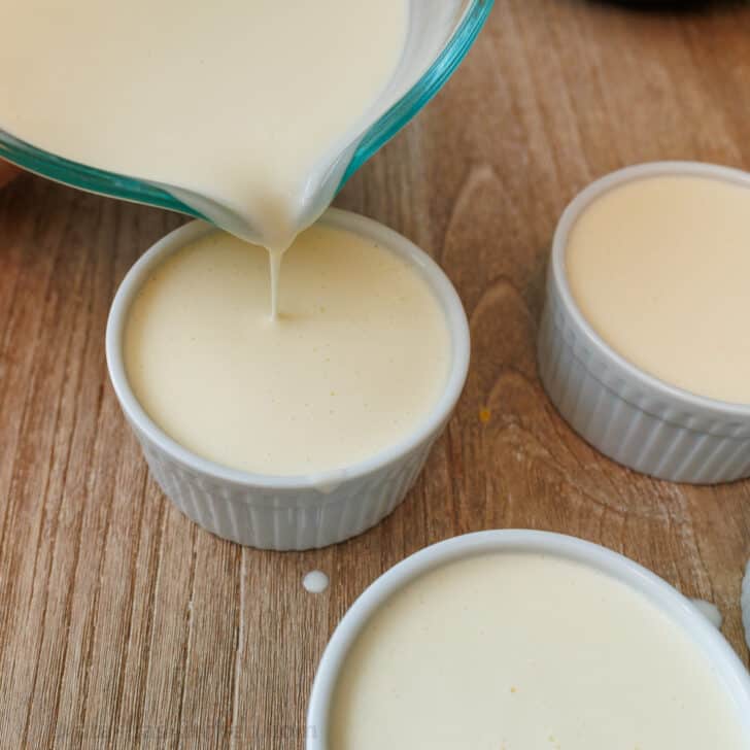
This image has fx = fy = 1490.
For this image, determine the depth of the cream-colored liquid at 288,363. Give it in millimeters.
382 millimeters
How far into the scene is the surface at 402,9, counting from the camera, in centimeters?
39.0 centimeters
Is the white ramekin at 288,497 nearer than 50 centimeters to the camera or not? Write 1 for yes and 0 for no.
1
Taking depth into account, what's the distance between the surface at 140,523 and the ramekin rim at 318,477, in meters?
0.061 meters
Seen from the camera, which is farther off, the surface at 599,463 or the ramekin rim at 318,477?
the surface at 599,463
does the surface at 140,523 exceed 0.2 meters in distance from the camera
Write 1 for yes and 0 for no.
1
